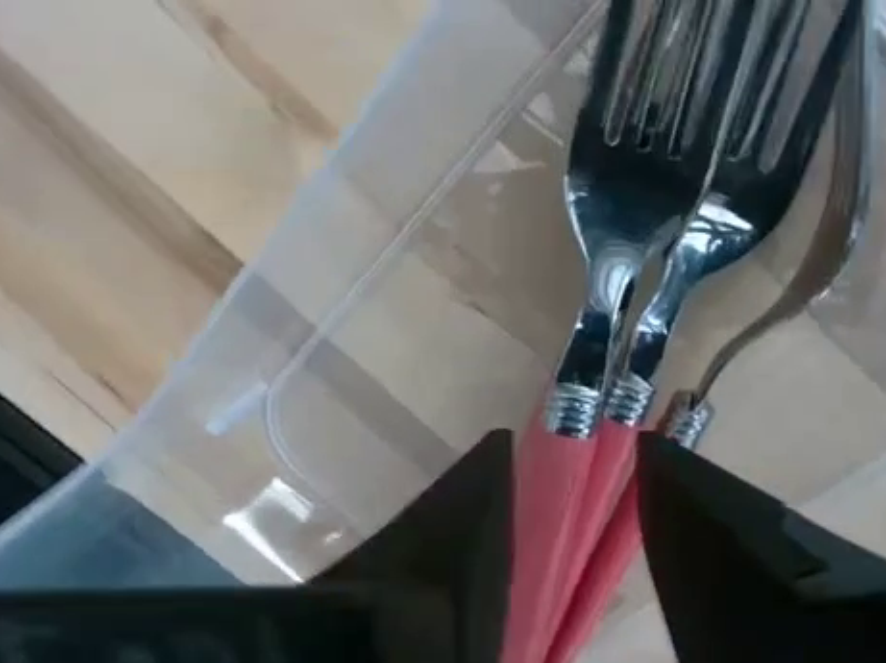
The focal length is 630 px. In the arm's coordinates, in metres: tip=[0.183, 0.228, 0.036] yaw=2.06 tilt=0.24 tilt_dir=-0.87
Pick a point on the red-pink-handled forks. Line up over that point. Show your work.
Red-pink-handled forks: at (617, 289)
Going straight down, the gripper lands at: (594, 407)
Offset right in the picture ≈ 0.002 m
Offset up in the picture ≈ 0.023 m
Picture right, in the arm's axes = (cos(yaw), sin(yaw)) = (cos(2.06), sin(2.06)) = (-0.470, 0.883)
Picture up, in the arm's axes = (-sin(yaw), cos(yaw)) = (-0.883, -0.470)
Move = offset right × picture right + offset up × picture up = 0.002 × (-0.470, 0.883) + 0.023 × (-0.883, -0.470) = (-0.021, -0.009) m
New position = tip + move = (0.183, 0.228) + (-0.021, -0.009) = (0.162, 0.219) m
Distance to move = √((-0.021)² + (-0.009)²) = 0.023 m
Already lined up (within 0.02 m)? 0.023 ≥ 0.02, so no
